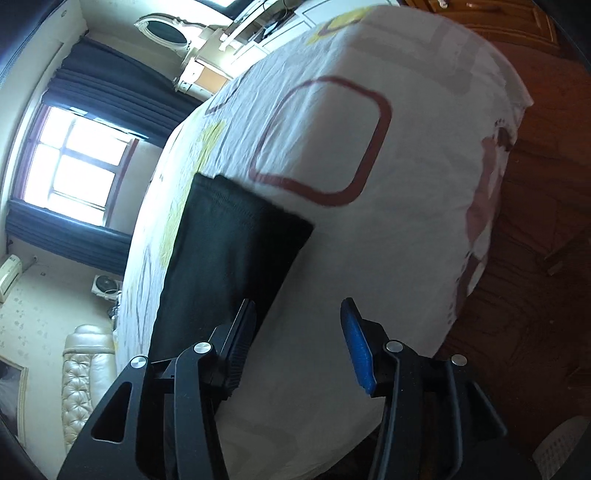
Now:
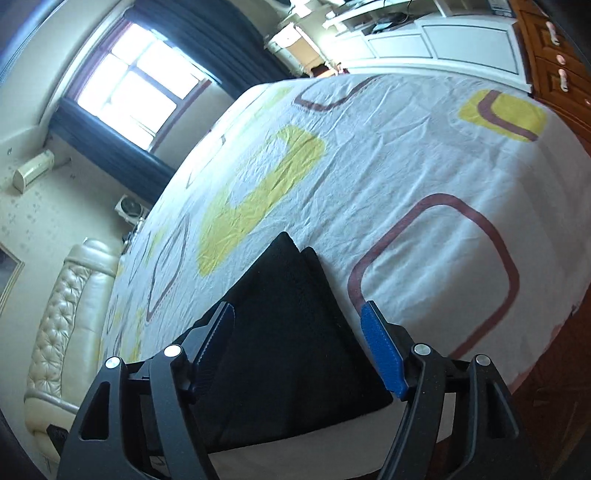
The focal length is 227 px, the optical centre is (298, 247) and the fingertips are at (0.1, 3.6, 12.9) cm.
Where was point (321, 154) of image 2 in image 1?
[223, 128]
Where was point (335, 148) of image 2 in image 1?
[231, 118]
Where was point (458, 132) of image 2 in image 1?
[304, 53]
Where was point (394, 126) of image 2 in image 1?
[265, 80]
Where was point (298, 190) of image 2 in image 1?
[212, 157]
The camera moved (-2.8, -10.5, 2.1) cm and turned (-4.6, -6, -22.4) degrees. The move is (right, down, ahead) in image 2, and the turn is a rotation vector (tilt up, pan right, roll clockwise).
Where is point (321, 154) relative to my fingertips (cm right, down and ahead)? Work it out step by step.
Match in image 1: (223, 128)
Lens distortion: too large to triangulate
Depth ≈ 24.6 cm
Right of the camera ≈ 2.6 cm
Down from the camera ≈ -10.7 cm
From the fingertips = (right, down, depth) - fingertips = (2.6, -10.7, 24.6) - (0.1, 3.6, 12.9) = (2.5, -14.3, 11.7) cm
Between the fingers? no
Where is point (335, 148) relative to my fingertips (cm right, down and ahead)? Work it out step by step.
Match in image 1: (231, 118)
Lens distortion: too large to triangulate
Depth ≈ 23.3 cm
Right of the camera ≈ 4.1 cm
Down from the camera ≈ -11.0 cm
From the fingertips = (right, down, depth) - fingertips = (4.1, -11.0, 23.3) - (0.1, 3.6, 12.9) = (4.0, -14.6, 10.4) cm
Between the fingers? no
